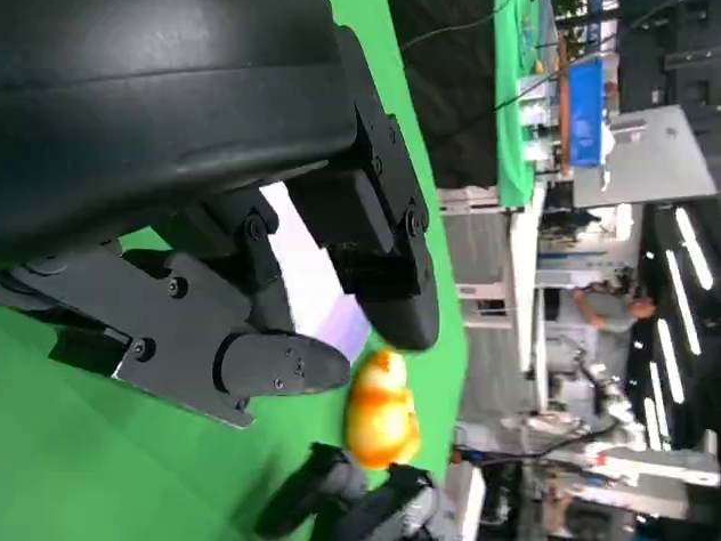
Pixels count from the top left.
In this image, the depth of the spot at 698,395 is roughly 15.4 feet.
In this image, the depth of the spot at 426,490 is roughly 0.9 feet.
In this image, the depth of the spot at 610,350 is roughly 16.8 feet.
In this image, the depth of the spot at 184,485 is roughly 0.7 feet.
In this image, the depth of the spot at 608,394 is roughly 7.2 feet.
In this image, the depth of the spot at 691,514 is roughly 14.2 feet.
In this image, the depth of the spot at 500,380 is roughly 11.3 feet.
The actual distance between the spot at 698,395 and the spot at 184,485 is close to 19.4 feet.
